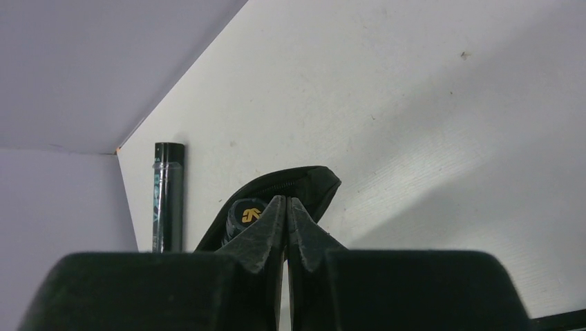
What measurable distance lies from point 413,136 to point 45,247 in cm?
86.9

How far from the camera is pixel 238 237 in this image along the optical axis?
8.9 cm

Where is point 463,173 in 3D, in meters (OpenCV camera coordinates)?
(0.225, 0.011, 0.389)

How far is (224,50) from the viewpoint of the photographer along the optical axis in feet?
2.236

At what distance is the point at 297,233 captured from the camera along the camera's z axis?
93mm

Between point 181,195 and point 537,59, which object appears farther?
point 181,195

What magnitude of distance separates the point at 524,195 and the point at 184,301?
43.1 centimetres

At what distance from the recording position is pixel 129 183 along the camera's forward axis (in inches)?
35.97

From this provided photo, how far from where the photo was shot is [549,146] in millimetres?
339

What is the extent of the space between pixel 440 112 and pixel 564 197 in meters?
0.167

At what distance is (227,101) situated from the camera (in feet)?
2.191

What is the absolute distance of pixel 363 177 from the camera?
0.472m

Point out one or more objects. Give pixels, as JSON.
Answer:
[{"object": "racket handle", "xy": [244, 214]}]

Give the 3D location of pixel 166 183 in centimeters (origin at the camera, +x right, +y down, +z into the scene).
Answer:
(-29.3, 4.4, 70.4)

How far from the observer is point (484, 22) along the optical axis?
38.2cm

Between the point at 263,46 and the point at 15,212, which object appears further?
the point at 15,212

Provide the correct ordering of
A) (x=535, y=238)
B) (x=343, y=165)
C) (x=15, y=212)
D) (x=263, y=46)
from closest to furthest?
(x=535, y=238) → (x=343, y=165) → (x=263, y=46) → (x=15, y=212)

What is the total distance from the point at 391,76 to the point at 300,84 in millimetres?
167
